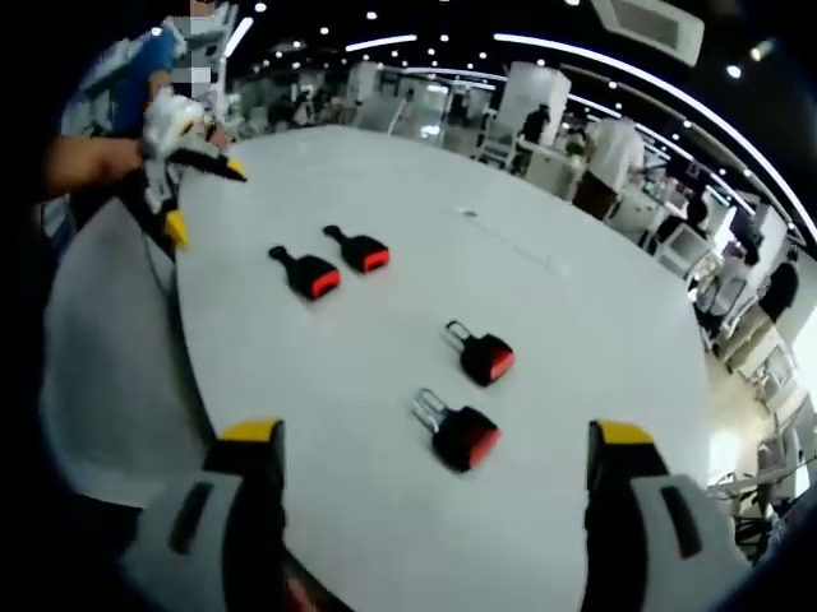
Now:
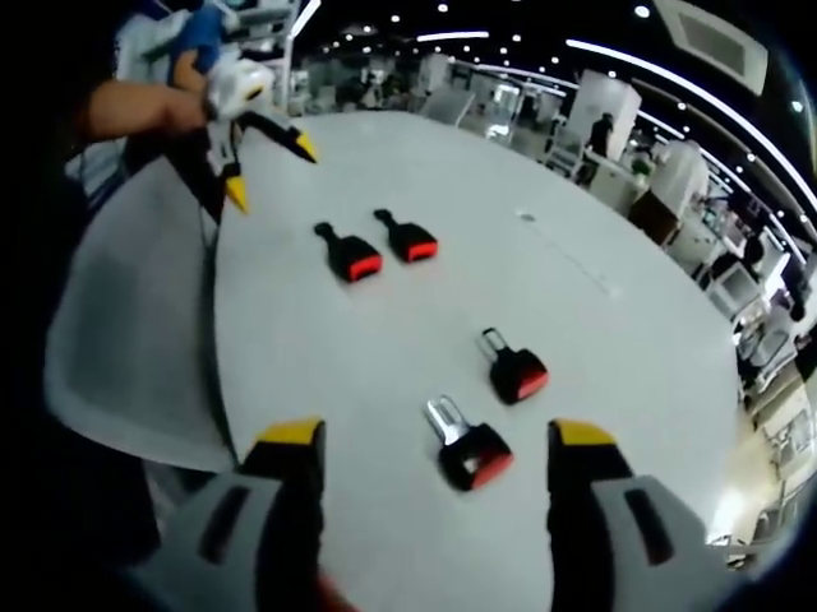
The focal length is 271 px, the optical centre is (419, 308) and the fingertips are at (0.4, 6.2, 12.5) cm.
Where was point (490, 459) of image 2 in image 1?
[479, 438]
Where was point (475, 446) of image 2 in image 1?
[462, 429]
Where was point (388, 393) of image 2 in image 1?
[370, 395]
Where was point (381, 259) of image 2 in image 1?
[338, 273]
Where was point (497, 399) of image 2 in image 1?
[471, 383]
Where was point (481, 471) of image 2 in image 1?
[474, 450]
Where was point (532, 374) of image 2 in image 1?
[500, 355]
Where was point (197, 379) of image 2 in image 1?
[185, 419]
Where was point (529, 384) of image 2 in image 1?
[498, 365]
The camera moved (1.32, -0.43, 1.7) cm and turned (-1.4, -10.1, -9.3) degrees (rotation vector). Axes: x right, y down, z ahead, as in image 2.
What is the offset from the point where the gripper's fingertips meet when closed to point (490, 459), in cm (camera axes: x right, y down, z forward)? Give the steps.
Same point in image 1: (479, 438)
Lens distortion: too large to triangulate
Depth by eye ≈ 18.7 cm
Right of the camera ≈ 5.7 cm
Down from the camera ≈ 12.1 cm
Offset = (right, down, depth) − fingertips = (5.7, 12.1, 18.7) − (0.4, 6.2, 12.5) = (5.3, 5.9, 6.2) cm
Is that point where the fingertips would close? no
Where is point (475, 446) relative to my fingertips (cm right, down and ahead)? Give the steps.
Same point in image 1: (462, 429)
Lens distortion: too large to triangulate
Depth by eye ≈ 19.6 cm
Right of the camera ≈ 4.5 cm
Down from the camera ≈ 11.2 cm
Offset = (right, down, depth) − fingertips = (4.5, 11.2, 19.6) − (0.4, 6.2, 12.5) = (4.1, 5.0, 7.1) cm
Is that point where the fingertips would close? no
